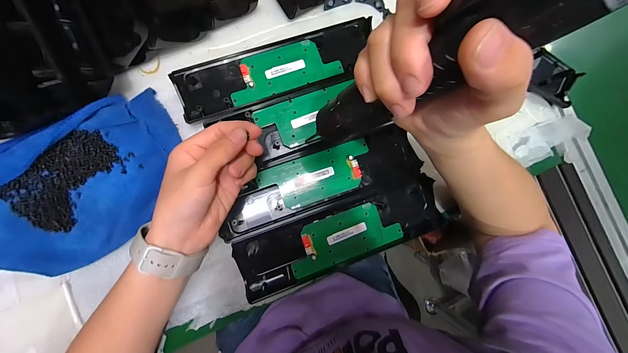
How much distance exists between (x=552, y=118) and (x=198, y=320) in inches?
20.52

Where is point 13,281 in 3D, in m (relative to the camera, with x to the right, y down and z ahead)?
(-0.307, 0.108, 0.272)

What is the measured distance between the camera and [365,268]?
0.50m

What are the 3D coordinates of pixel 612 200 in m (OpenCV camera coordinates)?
(0.416, 0.034, 0.371)

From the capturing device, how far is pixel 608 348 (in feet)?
0.67

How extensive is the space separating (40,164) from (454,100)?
0.39 m

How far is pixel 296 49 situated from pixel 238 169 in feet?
0.58

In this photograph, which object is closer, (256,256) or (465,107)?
(465,107)

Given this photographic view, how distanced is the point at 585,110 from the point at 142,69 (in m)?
1.17

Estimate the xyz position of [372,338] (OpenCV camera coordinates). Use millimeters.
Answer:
(62, 173, 284)

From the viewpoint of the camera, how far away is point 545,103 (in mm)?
365

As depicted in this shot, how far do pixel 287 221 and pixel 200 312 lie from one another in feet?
0.45

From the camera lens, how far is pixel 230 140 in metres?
0.23

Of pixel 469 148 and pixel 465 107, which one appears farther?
pixel 469 148

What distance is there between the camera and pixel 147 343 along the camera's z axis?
247 mm

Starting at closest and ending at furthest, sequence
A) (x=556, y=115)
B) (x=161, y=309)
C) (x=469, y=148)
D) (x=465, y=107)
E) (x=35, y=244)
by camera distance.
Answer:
(x=465, y=107) < (x=469, y=148) < (x=161, y=309) < (x=35, y=244) < (x=556, y=115)

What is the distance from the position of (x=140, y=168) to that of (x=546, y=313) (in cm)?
41.1

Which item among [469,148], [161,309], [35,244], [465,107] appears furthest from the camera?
[35,244]

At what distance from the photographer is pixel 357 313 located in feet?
1.35

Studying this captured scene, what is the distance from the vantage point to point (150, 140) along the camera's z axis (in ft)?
0.98

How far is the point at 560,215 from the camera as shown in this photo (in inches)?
16.71

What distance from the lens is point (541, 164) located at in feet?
1.22
